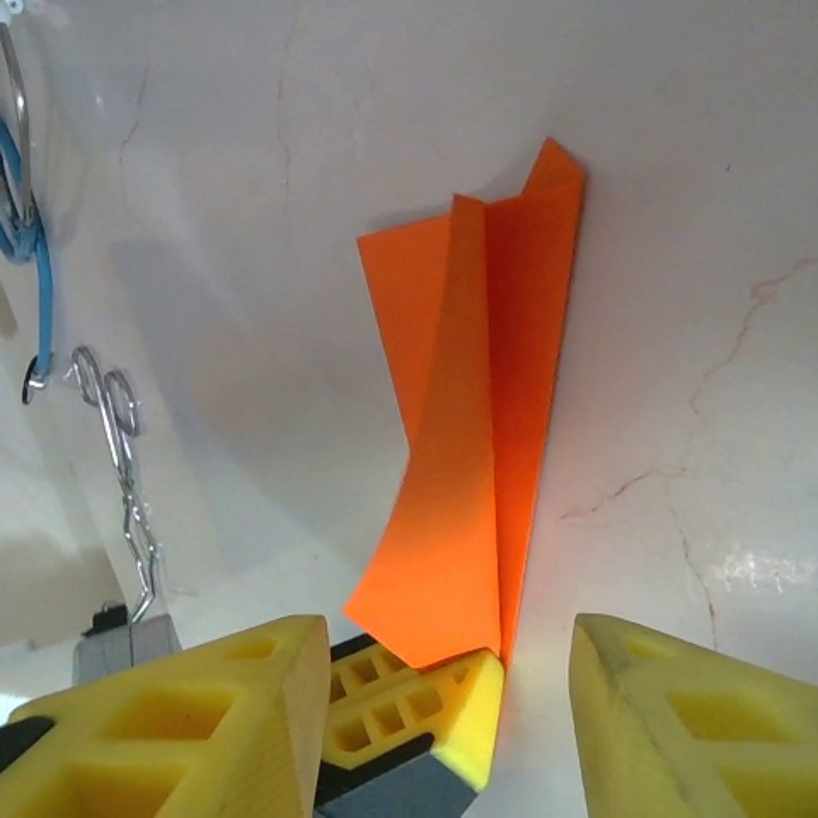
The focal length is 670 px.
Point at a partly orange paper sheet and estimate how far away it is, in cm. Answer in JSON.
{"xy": [469, 285], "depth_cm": 16.6}
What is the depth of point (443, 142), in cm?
17.2
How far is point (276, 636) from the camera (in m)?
0.083
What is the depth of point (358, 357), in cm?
23.2
